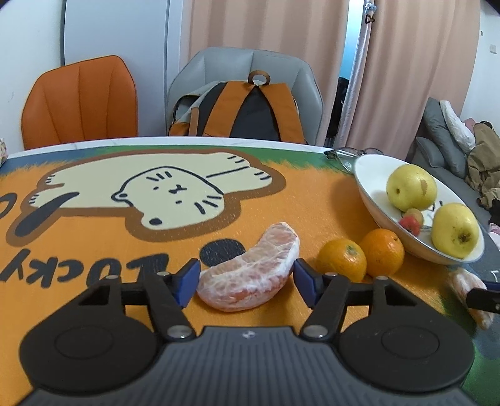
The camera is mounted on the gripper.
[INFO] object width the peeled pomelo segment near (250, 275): 3.4 centimetres.
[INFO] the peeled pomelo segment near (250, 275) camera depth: 13.1 centimetres.
